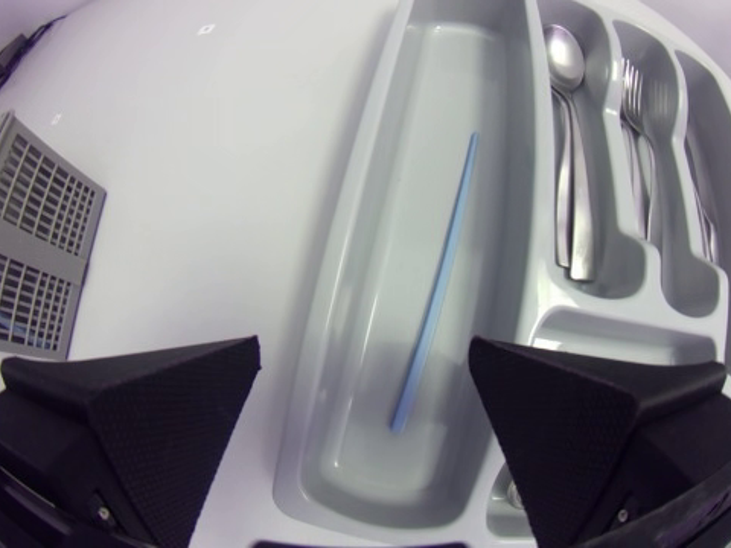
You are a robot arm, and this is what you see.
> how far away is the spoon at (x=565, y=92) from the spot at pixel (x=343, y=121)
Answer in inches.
around 6.4 inches
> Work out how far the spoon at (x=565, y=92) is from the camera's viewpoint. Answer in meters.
around 0.195 meters
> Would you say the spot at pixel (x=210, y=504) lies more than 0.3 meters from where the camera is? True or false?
false
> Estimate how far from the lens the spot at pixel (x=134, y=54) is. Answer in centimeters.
around 27.7 centimeters
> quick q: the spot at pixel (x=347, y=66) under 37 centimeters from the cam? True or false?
true
